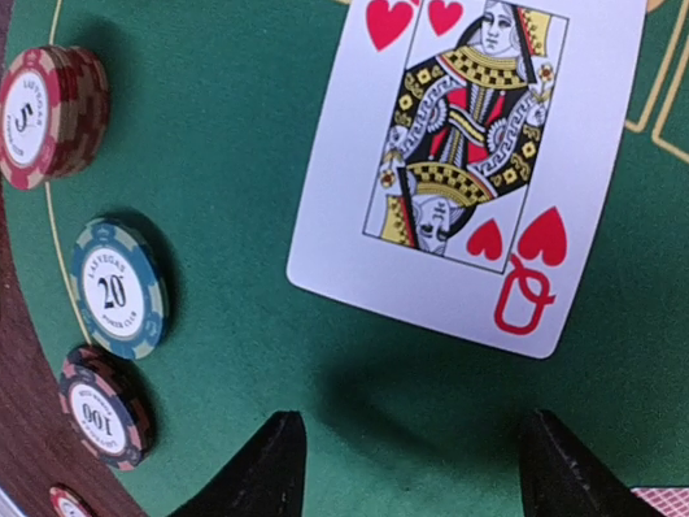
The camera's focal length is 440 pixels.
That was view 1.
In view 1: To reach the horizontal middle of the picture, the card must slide left.
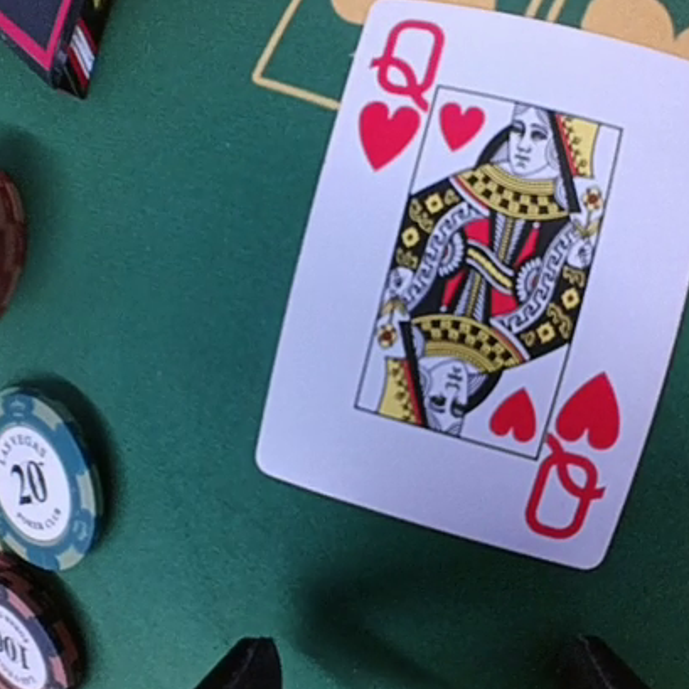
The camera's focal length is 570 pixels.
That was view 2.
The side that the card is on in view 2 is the right.
